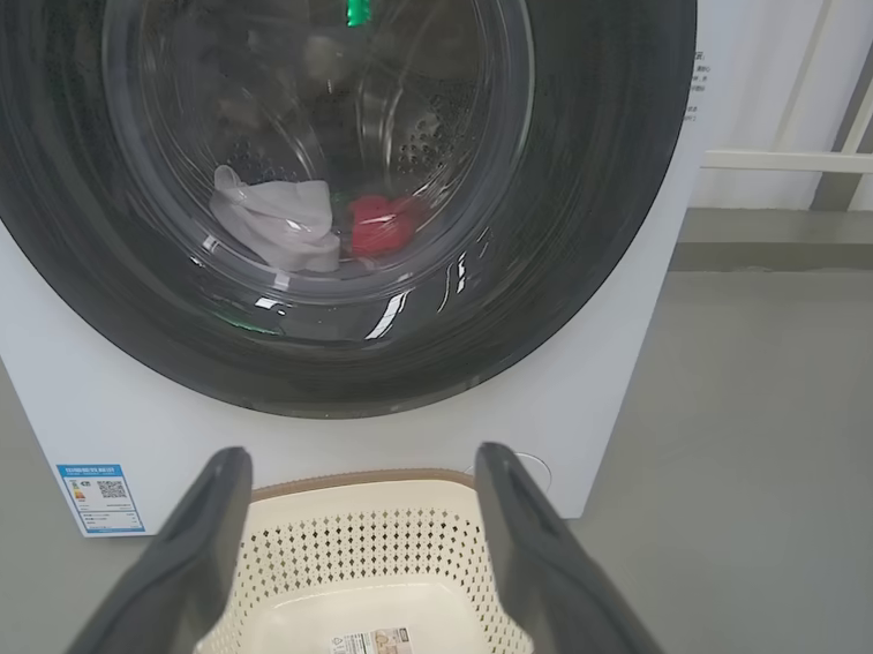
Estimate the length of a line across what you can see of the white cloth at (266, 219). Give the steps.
True size ~ 11.3 cm
Edge pixels: (211, 210), (331, 230)
Apparent size = sqrt((331 - 211)**2 + (230 - 210)**2) = 122 px
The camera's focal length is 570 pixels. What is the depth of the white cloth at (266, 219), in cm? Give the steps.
Distance from the camera = focal length * true size / apparent size = 570 * 11.3 / 122 = 52.8 cm
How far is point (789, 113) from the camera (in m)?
1.276
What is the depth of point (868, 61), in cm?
122.4
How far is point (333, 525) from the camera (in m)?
0.599
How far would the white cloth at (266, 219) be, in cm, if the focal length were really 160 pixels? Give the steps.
Distance from the camera = focal length * true size / apparent size = 160 * 11.3 / 122 = 14.8 cm
